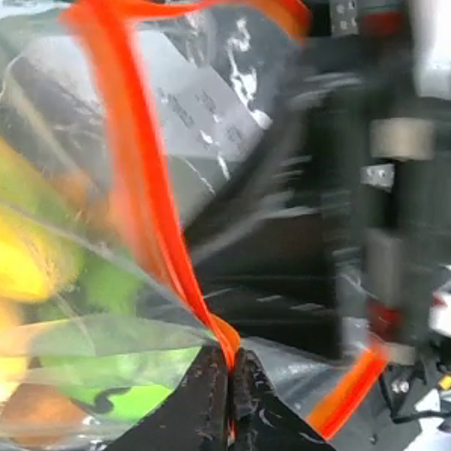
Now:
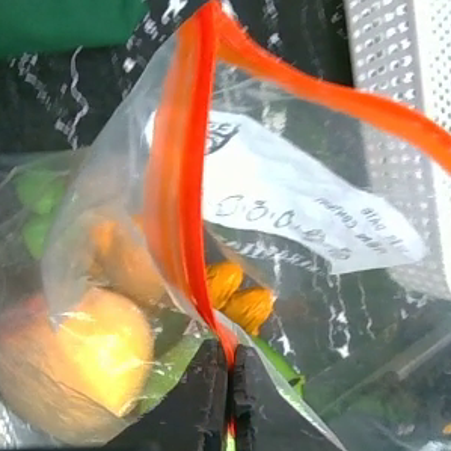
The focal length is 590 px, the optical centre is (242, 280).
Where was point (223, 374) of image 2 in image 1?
on the gripper
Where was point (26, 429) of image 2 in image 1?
hidden
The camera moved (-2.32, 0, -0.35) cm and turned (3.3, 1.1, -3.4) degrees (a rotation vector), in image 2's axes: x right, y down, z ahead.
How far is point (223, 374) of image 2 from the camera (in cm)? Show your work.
In image 1: it moves with the camera, so can't triangulate
Depth ≈ 11.9 cm
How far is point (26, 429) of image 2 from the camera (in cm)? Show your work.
In image 1: hidden, so can't triangulate
Depth ≈ 32.9 cm
